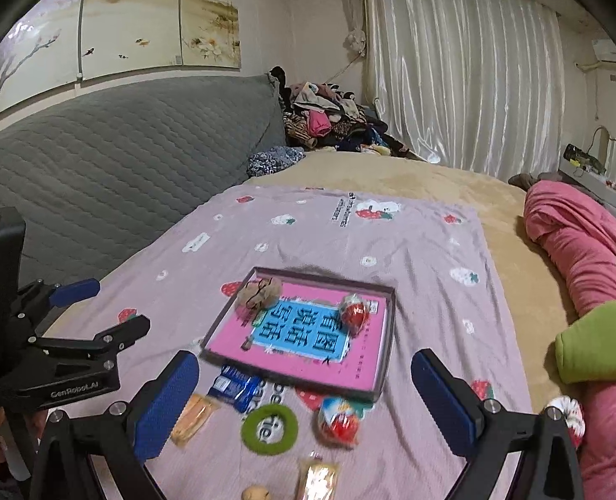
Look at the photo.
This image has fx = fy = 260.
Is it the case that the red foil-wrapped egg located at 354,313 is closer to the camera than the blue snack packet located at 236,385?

no

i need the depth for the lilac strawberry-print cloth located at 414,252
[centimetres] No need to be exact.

59 centimetres.

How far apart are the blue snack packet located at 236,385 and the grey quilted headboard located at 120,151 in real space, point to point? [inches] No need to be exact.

I'd say 32 inches.

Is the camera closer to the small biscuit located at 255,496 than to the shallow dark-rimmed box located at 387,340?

yes

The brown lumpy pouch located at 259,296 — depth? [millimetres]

It's roughly 430 millimetres from the lens.

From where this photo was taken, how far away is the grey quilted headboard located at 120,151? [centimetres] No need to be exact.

Looks like 64 centimetres.

